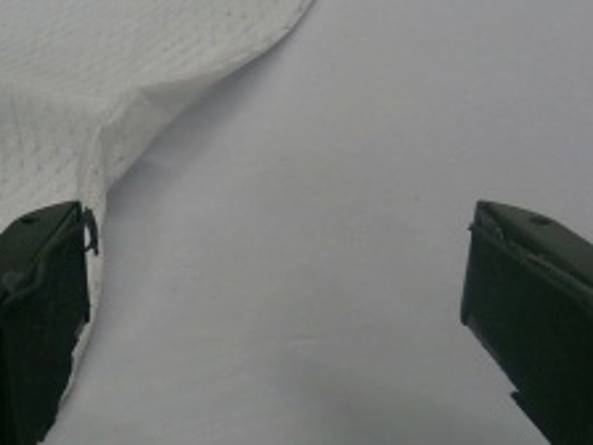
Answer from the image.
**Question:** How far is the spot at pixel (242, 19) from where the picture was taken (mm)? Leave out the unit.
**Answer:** 220

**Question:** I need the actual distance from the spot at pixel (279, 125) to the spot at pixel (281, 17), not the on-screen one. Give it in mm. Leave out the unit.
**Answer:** 56

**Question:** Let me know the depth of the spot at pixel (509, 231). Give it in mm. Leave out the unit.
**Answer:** 92

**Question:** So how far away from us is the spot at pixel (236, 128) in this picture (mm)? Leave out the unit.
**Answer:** 188

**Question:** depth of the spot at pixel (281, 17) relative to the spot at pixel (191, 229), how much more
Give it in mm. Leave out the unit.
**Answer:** 54

